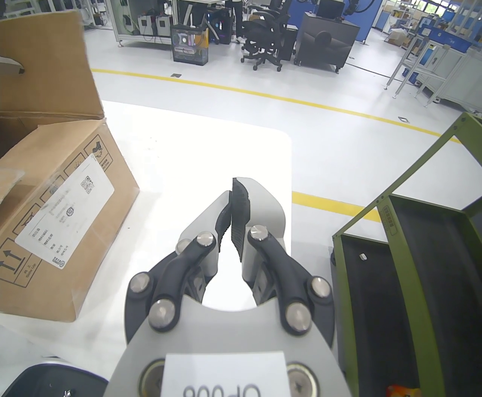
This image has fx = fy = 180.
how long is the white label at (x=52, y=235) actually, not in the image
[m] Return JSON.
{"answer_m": 0.132}

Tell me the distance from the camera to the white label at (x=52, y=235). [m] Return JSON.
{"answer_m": 0.201}

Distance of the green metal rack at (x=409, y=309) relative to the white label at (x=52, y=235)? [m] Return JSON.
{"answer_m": 0.788}

